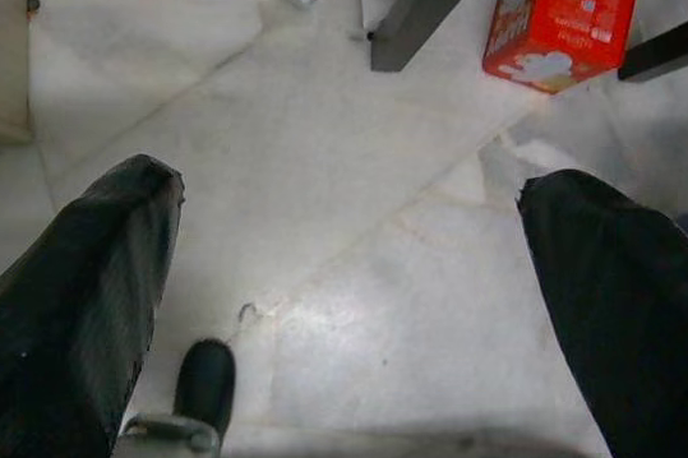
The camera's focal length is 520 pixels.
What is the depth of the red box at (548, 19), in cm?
63.3
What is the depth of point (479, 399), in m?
0.66
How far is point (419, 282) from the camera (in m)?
0.67
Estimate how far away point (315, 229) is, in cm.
66.1
